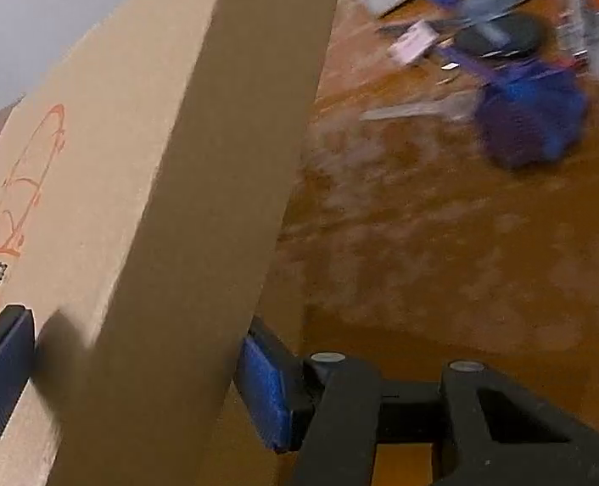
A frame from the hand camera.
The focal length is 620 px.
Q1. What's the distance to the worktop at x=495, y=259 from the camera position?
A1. About 38 cm

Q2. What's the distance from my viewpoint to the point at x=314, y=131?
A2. About 51 cm

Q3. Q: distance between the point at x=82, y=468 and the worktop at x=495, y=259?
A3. About 32 cm

